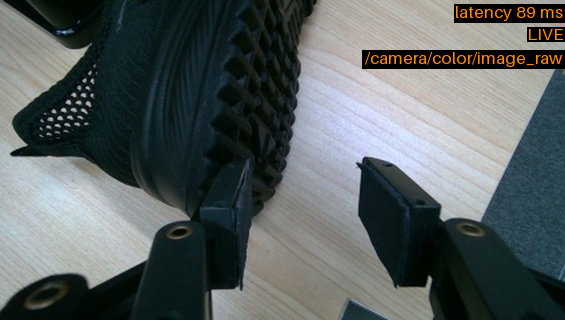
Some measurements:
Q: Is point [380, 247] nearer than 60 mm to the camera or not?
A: no
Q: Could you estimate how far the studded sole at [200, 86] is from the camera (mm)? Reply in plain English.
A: It's about 91 mm away.
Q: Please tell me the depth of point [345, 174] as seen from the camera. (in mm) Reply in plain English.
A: Its depth is about 170 mm.
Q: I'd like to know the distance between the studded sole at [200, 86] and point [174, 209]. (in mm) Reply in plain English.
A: roughly 94 mm
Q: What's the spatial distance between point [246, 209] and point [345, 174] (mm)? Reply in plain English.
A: roughly 99 mm
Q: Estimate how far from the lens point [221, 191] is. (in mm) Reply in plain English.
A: Depth: 73 mm.
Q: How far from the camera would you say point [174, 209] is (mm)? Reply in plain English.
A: The camera is 162 mm from point [174, 209].
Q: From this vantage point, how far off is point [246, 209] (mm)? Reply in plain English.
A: Roughly 83 mm from the viewpoint.
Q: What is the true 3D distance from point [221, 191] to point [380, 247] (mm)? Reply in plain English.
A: They're about 51 mm apart.
